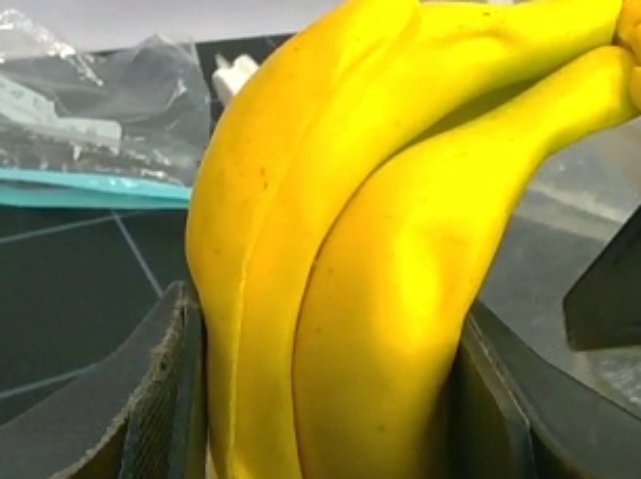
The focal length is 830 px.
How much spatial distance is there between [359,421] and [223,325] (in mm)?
24

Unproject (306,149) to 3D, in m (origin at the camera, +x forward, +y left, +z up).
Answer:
(0.119, 0.002, 0.013)

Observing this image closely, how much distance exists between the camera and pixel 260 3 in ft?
2.422

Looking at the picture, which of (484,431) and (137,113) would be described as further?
(137,113)

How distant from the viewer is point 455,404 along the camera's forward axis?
0.400ft

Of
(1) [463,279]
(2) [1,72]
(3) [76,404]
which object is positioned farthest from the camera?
(2) [1,72]

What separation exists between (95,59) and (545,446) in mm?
606

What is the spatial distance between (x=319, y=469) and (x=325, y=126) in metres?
0.050

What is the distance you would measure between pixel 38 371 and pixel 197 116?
0.222 metres

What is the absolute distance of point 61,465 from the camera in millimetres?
75

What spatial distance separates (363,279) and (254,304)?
0.017 m

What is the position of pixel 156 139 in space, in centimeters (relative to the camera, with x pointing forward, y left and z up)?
(55.5, 11.0, 6.8)

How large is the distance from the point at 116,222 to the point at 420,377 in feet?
1.394

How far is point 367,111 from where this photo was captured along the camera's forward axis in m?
0.120

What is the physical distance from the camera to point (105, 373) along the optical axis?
107mm

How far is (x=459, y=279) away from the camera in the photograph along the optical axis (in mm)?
117

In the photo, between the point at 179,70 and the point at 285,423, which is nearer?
the point at 285,423

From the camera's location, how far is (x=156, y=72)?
596 mm

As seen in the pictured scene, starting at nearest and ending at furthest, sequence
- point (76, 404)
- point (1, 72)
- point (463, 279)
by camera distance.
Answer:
1. point (76, 404)
2. point (463, 279)
3. point (1, 72)

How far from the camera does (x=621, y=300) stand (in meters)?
0.170

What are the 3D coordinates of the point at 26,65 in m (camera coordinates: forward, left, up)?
(0.578, 0.205, 0.121)

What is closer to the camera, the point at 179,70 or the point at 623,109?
the point at 623,109

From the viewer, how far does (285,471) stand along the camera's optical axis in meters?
0.124
